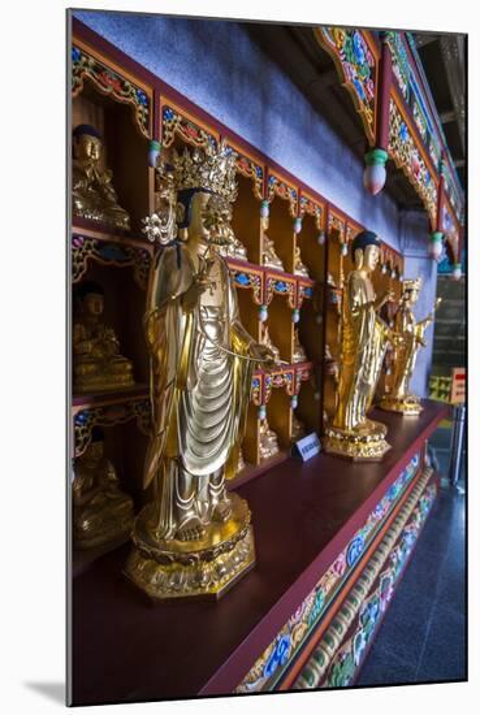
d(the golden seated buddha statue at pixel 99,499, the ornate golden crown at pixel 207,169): 92.9 cm
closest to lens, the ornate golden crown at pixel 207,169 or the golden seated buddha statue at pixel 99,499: the ornate golden crown
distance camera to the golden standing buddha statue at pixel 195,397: 100.6 cm
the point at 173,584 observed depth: 97.3 cm
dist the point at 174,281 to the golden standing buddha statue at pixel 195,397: 28.2 cm
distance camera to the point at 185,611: 96.1 cm
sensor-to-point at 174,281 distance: 97.9 cm
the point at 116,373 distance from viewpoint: 114.8 cm
